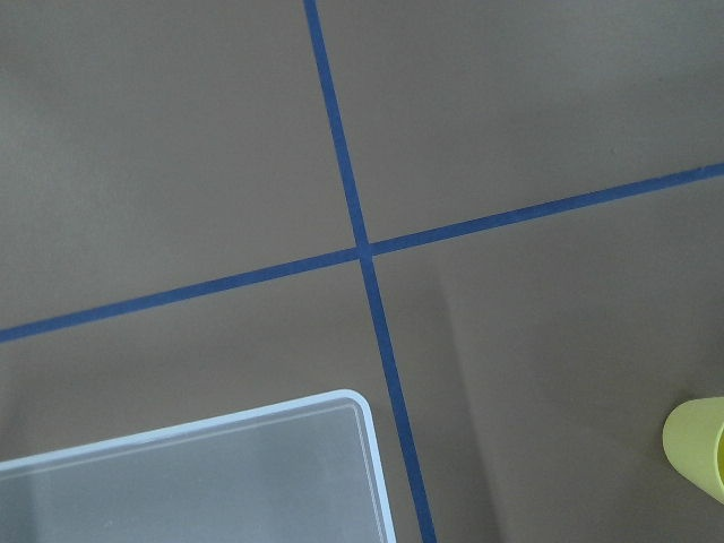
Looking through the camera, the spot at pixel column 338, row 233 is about 0.414 meters away.
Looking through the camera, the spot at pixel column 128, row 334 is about 0.411 meters away.
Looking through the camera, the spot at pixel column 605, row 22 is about 0.428 meters away.
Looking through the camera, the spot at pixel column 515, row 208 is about 0.410 meters away.
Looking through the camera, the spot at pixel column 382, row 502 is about 0.376 meters away.
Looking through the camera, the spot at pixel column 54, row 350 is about 0.412 meters away.
